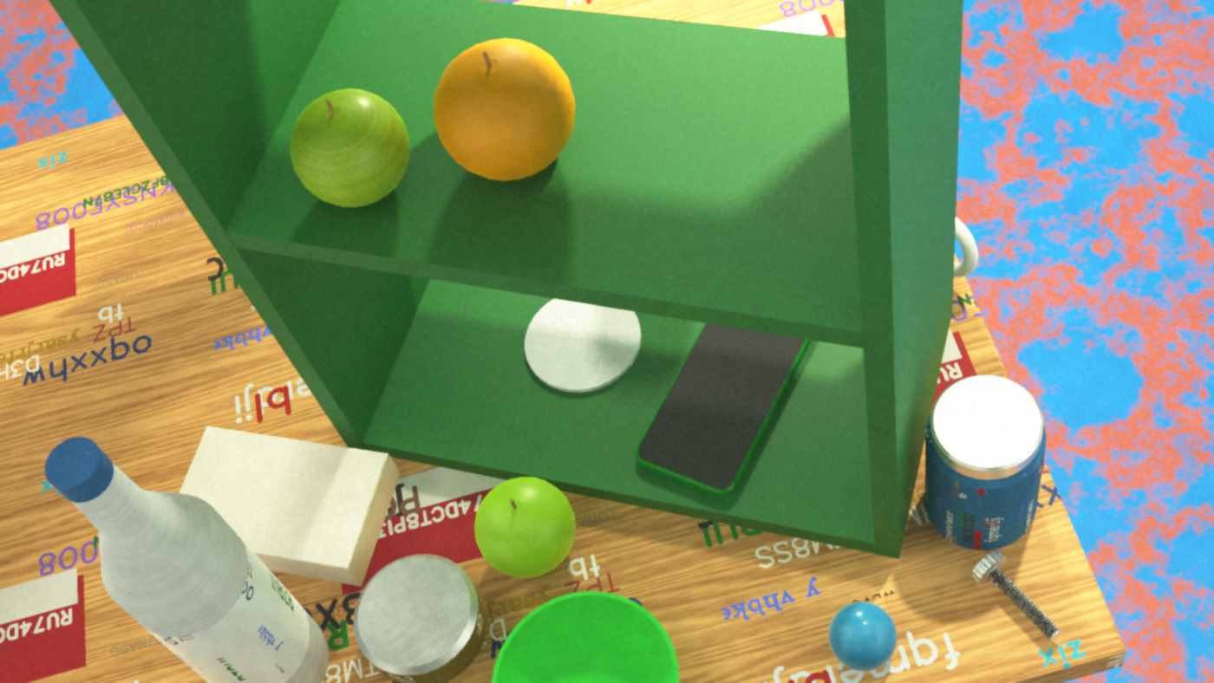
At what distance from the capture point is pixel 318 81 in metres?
0.941

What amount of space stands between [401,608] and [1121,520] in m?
1.194

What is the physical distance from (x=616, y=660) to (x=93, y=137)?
27.04 inches

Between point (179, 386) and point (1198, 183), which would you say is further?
point (1198, 183)

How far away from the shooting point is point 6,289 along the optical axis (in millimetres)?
1265

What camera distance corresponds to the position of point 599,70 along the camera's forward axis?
0.906m

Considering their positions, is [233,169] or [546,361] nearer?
[233,169]

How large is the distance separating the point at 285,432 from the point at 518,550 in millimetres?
241

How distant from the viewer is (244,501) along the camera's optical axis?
1.081 metres

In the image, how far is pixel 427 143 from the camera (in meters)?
0.899

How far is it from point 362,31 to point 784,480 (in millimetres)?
404

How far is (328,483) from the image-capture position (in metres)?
1.077

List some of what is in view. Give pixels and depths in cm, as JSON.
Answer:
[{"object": "phone", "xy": [720, 406], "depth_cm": 106.4}, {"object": "ball", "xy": [863, 636], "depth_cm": 94.3}]

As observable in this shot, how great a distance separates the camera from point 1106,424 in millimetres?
1988

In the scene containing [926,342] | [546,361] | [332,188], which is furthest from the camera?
[546,361]

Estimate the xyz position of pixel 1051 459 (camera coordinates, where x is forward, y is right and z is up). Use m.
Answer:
(1.975, 0.573, -0.153)

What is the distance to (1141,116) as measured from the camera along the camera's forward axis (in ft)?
7.326

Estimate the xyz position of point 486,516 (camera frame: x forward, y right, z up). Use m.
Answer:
(1.013, -0.080, -0.116)
